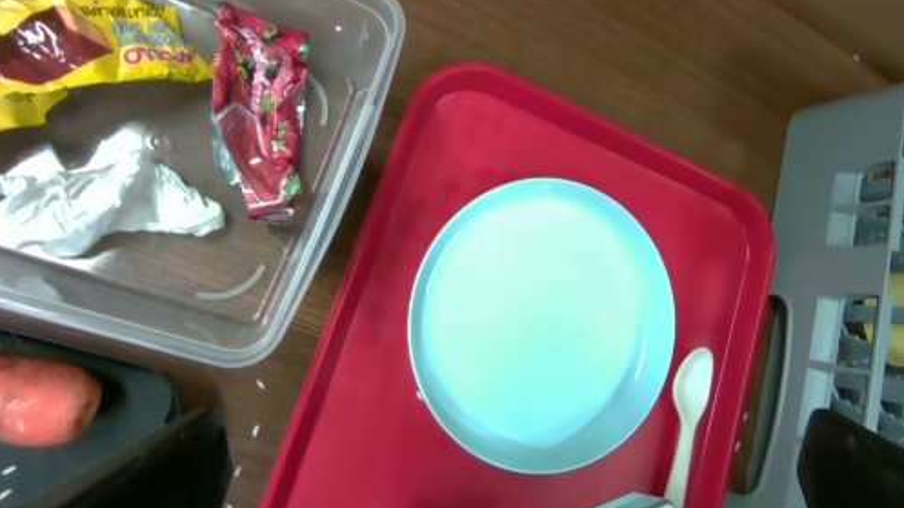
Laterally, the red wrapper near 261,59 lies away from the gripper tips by 14.4 cm left.
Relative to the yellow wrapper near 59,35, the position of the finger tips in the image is lower.
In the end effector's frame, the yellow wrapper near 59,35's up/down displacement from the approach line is 3.5 cm up.
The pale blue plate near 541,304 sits 29.9 cm from the gripper's fingertips.
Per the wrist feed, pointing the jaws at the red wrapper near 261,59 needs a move up.
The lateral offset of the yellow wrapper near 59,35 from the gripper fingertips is 21.2 cm left.
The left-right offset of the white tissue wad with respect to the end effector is 20.2 cm left.
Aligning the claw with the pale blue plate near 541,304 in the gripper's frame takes 1.5 cm right and 14.5 cm down.
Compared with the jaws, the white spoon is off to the right.
